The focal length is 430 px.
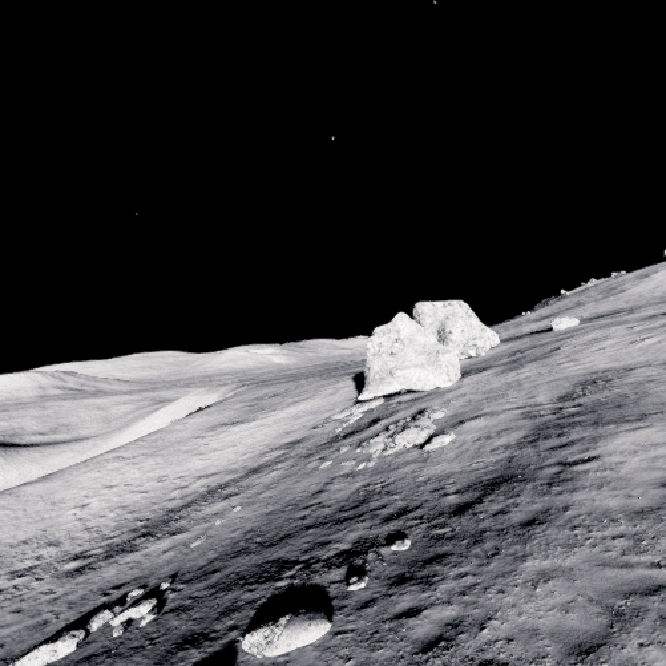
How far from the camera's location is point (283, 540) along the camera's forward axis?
46.0 feet

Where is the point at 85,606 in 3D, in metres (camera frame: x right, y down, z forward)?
(-9.46, 10.51, 14.79)

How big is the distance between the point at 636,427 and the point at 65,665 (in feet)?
58.8

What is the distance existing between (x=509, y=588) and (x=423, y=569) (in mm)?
2127

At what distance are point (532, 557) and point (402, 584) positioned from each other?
2.72 m

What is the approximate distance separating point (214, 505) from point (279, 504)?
623 cm

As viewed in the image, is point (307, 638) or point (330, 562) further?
point (330, 562)

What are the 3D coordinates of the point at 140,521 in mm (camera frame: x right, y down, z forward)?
(-12028, 11845, 24754)

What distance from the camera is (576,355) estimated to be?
26.8m

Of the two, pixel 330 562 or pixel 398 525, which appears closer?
pixel 330 562

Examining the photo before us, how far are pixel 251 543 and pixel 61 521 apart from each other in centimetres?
2347

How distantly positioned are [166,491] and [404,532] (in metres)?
23.9

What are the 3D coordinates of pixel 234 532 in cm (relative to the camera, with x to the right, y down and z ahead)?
(-417, 846, 1699)

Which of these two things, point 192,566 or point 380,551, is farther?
point 192,566

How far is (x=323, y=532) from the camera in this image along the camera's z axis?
13.4m

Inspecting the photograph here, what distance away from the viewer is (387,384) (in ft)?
97.6

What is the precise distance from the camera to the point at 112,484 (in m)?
34.9

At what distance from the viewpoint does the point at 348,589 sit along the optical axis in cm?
926

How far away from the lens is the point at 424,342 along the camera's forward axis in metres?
33.2

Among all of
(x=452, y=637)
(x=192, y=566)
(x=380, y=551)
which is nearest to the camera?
(x=452, y=637)

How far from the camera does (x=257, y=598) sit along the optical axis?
1061 centimetres

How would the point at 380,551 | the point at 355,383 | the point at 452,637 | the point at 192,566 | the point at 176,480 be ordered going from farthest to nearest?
the point at 355,383, the point at 176,480, the point at 192,566, the point at 380,551, the point at 452,637

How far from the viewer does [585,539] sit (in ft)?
28.1
